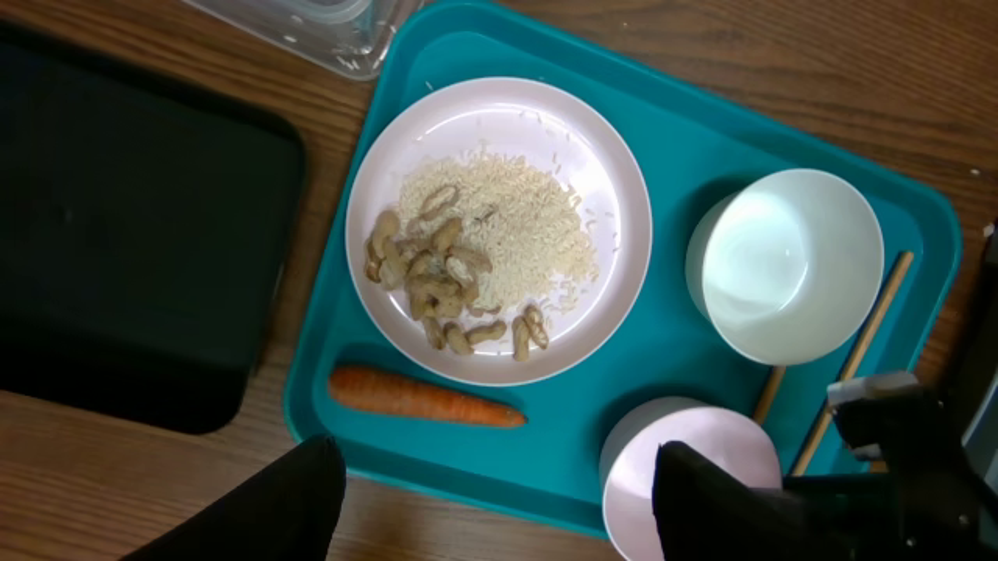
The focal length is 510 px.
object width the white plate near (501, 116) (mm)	185
